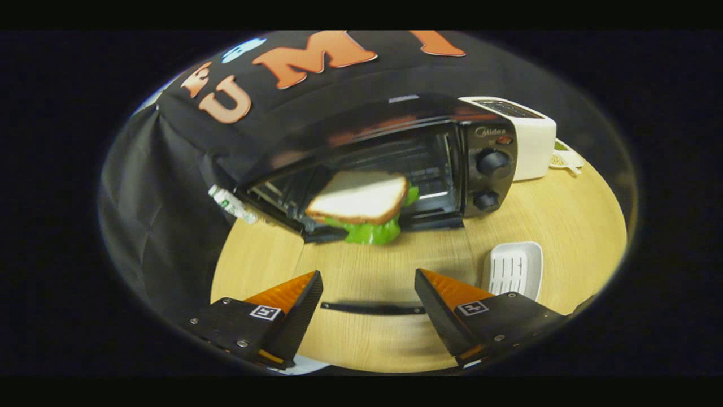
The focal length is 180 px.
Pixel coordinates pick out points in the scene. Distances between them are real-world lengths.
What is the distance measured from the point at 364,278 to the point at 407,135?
0.791ft

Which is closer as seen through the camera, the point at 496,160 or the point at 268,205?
the point at 496,160

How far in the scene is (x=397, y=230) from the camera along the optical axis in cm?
20.5

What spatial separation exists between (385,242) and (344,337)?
212 mm

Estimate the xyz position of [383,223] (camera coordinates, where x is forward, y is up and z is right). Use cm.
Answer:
(19.7, -1.5, 1.9)

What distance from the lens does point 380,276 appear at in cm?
26.7

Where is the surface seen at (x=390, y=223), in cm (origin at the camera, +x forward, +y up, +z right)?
(20.0, -1.5, 2.6)

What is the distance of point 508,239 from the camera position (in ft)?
0.671

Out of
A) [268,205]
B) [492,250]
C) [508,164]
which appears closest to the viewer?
[508,164]

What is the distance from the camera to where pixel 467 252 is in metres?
0.226

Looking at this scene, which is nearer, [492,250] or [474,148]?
[474,148]

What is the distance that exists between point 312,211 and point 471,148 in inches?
8.38

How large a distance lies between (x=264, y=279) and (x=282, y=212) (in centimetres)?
23.1

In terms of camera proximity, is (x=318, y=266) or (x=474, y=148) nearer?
(x=474, y=148)

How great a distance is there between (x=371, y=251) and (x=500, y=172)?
230 mm

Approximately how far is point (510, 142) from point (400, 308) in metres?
0.262

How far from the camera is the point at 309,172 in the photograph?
0.368 metres

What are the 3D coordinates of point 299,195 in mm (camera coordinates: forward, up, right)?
(332, 34, -125)

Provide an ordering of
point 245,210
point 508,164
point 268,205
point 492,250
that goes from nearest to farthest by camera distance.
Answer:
1. point 508,164
2. point 492,250
3. point 268,205
4. point 245,210

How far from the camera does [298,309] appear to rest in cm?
8.8

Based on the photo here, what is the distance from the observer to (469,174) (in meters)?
0.152

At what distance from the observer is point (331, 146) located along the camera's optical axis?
173mm

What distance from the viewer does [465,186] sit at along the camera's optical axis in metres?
0.173
